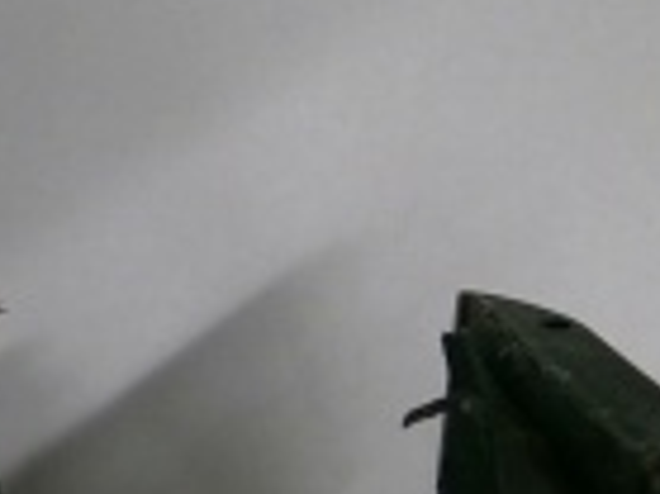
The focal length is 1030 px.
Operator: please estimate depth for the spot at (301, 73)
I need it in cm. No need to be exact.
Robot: 14 cm
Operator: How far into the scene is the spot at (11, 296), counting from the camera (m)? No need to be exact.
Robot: 0.11 m
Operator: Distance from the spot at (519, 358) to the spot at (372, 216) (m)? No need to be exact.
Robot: 0.05 m
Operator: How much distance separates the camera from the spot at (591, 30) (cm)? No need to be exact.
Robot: 17 cm
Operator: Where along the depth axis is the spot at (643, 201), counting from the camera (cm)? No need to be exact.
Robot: 16 cm
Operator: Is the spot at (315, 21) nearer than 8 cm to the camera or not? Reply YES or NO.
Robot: NO
